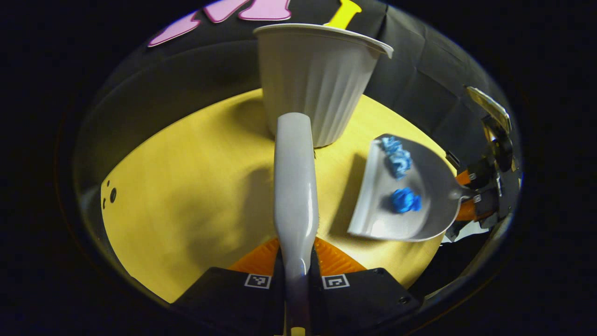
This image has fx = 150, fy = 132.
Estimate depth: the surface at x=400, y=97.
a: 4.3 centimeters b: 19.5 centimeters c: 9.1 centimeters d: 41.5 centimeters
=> d
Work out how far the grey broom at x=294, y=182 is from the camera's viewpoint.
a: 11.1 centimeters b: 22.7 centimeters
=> a
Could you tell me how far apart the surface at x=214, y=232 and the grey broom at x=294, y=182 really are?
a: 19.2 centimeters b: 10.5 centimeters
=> a
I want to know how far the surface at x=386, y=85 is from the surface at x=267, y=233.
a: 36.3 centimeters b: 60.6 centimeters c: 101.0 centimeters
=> b
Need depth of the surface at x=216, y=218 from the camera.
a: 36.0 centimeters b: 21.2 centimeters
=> b
